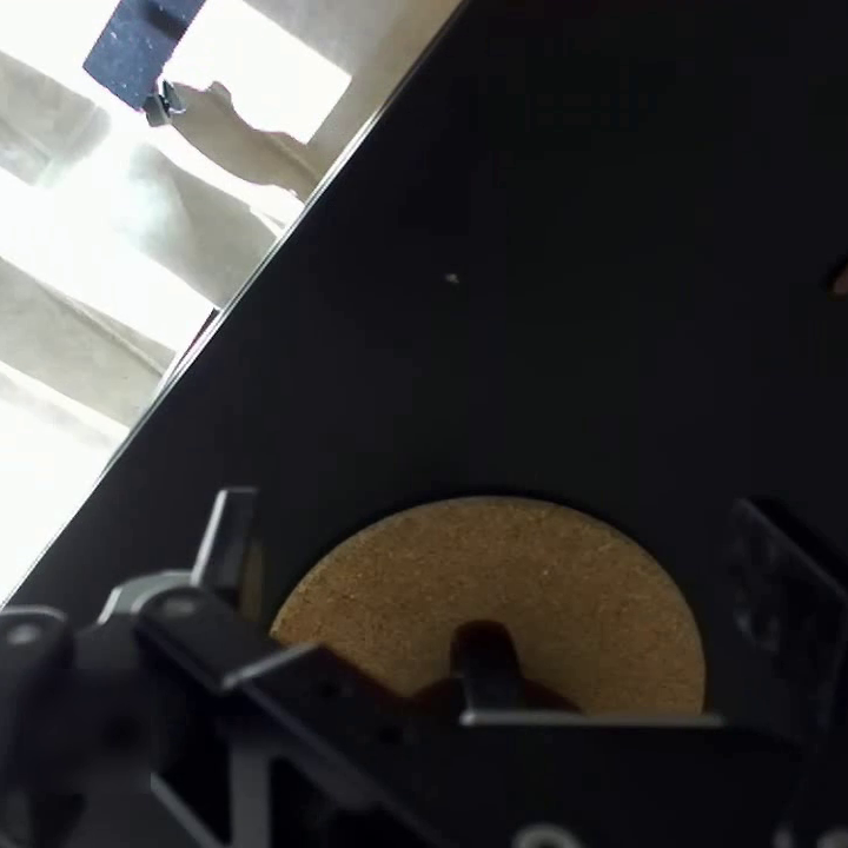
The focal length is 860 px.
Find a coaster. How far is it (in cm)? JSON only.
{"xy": [541, 567], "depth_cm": 33.0}
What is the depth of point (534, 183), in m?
0.291
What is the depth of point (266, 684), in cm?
9.2
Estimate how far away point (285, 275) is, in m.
0.304
